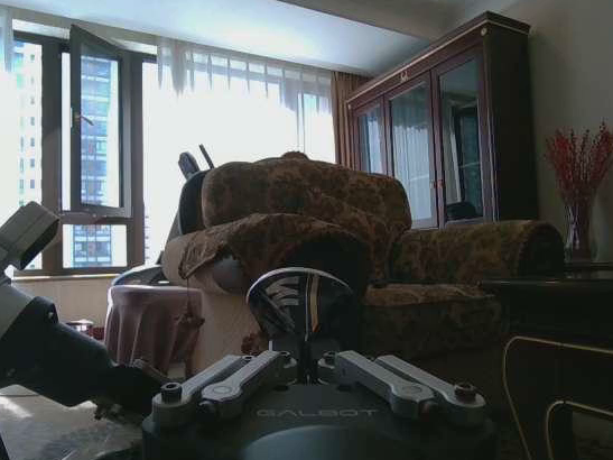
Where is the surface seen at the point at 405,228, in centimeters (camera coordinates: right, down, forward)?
(43.2, -0.6, 196.7)

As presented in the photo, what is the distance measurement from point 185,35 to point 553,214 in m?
2.881

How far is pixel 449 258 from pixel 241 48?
8.930 feet

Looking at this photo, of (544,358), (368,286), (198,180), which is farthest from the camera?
(198,180)

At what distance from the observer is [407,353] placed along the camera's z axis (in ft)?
3.800

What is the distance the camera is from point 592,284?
0.624 m

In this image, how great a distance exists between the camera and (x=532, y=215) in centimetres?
282.5

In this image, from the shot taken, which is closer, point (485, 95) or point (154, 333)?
point (154, 333)

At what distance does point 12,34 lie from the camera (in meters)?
3.016

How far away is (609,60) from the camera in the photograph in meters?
2.568

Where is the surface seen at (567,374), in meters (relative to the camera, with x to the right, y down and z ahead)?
(0.406, 0.225, 0.695)

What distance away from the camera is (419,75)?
3260mm

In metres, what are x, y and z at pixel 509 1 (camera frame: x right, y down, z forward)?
(1.380, -1.557, 3.109)

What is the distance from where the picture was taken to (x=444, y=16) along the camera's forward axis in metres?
3.543

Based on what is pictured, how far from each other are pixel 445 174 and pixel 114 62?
2.658 metres

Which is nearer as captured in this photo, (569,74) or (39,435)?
(39,435)

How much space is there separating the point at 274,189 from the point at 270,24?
201.9cm

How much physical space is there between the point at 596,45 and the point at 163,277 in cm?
279.6

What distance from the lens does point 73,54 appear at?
315.7cm

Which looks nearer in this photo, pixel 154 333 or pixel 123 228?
pixel 154 333

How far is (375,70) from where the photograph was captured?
4039mm

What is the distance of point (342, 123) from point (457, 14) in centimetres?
124.2

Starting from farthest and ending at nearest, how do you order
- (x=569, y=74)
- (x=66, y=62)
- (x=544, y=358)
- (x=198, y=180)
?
(x=66, y=62) → (x=569, y=74) → (x=198, y=180) → (x=544, y=358)
